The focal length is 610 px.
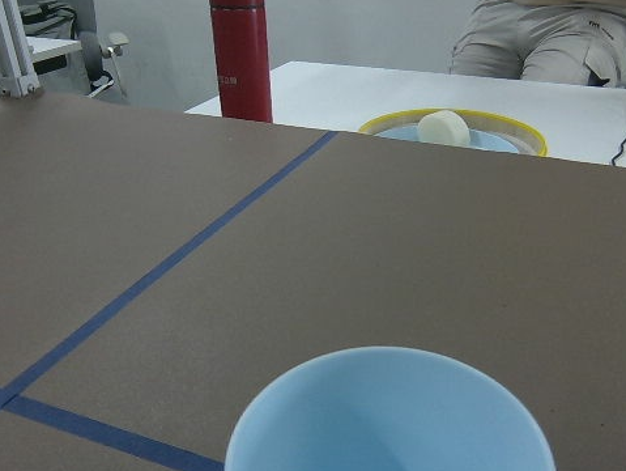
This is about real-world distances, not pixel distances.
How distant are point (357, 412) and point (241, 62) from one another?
0.619 meters

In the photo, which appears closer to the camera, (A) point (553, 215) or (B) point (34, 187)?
(A) point (553, 215)

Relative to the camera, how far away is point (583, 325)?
317 mm

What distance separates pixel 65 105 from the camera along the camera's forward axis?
710mm

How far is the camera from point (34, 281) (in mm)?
380

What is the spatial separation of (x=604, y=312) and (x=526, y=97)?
0.806 m

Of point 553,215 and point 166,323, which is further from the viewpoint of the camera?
point 553,215

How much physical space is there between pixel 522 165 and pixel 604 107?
0.584m

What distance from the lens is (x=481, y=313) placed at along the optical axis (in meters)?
0.331

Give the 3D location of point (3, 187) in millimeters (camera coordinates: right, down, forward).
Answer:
(-251, -38, 511)

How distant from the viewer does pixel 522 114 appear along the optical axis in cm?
97.3

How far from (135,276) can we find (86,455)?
14.3cm

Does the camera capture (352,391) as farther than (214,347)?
No

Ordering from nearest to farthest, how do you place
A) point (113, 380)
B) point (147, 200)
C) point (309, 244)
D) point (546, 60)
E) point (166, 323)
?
1. point (113, 380)
2. point (166, 323)
3. point (309, 244)
4. point (147, 200)
5. point (546, 60)

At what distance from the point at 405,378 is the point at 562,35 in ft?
4.201

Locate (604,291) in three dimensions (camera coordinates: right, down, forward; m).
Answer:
(0.171, 0.032, 0.345)

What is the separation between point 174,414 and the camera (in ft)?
0.902

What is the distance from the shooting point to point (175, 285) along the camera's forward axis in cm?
36.9

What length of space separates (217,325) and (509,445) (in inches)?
8.09

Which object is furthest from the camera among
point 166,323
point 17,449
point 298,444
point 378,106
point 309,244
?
point 378,106

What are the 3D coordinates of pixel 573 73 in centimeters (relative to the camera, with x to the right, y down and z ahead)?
(52.4, -32.6, 120.6)

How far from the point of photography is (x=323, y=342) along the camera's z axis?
0.316 metres

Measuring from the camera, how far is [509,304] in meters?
0.337
